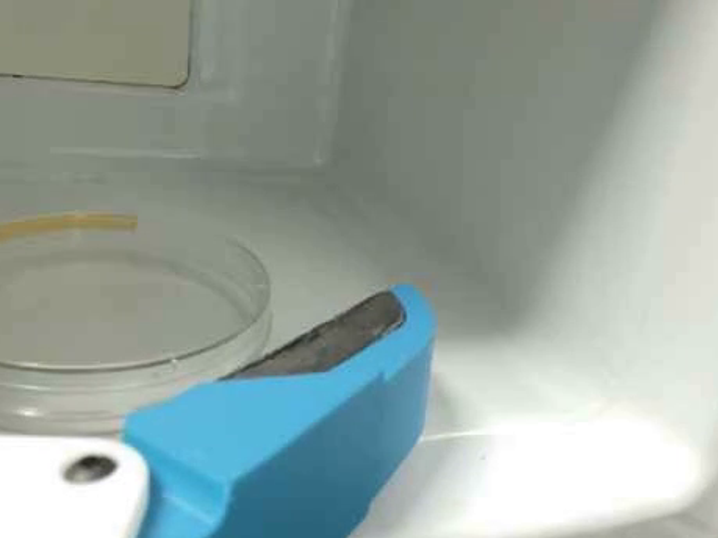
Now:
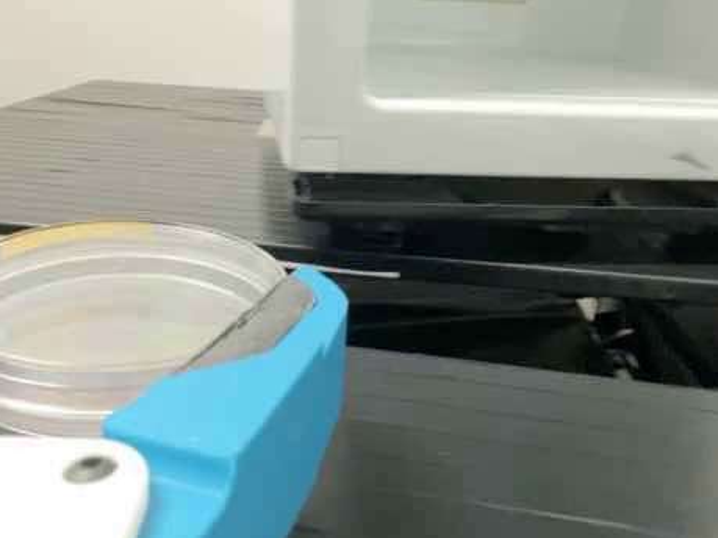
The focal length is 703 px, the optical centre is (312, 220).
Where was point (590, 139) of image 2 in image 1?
out of view
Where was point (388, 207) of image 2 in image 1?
out of view
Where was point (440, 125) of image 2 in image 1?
out of view
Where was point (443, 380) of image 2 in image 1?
out of view
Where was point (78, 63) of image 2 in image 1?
out of view
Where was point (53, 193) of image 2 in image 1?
out of view
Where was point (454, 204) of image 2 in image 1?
out of view
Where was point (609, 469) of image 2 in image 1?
out of view
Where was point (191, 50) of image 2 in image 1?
out of view
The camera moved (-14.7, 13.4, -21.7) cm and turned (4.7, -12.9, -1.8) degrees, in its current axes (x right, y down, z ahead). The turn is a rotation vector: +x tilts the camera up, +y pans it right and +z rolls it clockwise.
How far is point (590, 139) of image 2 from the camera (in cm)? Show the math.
In image 1: out of view, so can't triangulate
Depth: about 33.8 cm
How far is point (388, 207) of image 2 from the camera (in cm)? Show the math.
In image 1: out of view, so can't triangulate
Depth: about 34.6 cm
